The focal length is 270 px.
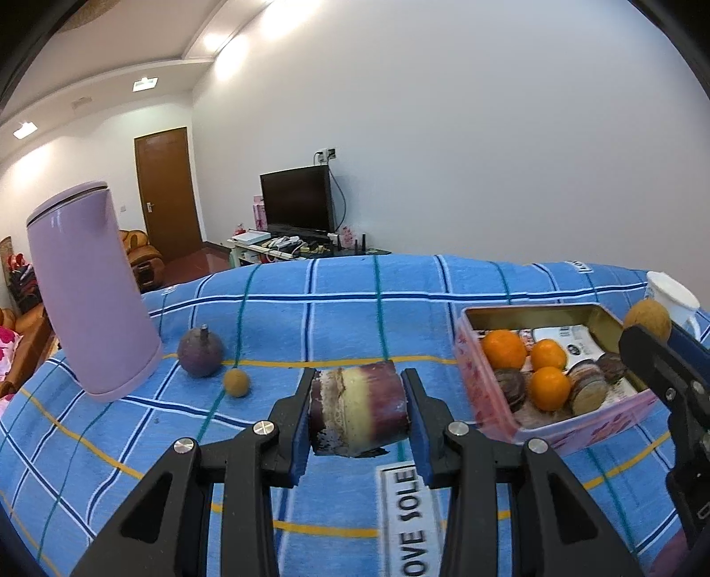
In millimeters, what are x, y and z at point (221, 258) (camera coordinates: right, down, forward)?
(-1873, -661, 3382)

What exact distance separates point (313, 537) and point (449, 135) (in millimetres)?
1427

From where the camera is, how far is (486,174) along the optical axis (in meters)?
1.045

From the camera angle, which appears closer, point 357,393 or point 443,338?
point 357,393

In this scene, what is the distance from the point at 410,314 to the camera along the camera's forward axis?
29.1 cm

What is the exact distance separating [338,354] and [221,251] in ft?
12.917

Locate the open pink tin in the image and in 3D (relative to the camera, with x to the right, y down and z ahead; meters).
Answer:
[484,391], at (0.091, 0.061, 0.175)

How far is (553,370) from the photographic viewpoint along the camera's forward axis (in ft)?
0.590

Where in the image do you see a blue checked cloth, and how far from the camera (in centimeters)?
(346, 320), 28.9 centimeters

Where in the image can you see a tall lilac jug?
(89, 289)

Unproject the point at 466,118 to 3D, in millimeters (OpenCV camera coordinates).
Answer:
(504, -873, 974)

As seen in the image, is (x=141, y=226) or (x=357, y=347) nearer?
(x=357, y=347)

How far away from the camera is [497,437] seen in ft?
0.480

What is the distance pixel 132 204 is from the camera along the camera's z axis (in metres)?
2.778

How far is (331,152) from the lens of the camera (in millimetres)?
1588

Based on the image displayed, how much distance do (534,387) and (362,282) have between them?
0.694 feet

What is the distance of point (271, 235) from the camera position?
2.148m

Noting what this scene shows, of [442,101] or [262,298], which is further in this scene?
[442,101]

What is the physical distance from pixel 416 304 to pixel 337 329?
3.54 inches

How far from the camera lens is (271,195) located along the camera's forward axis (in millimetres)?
1961
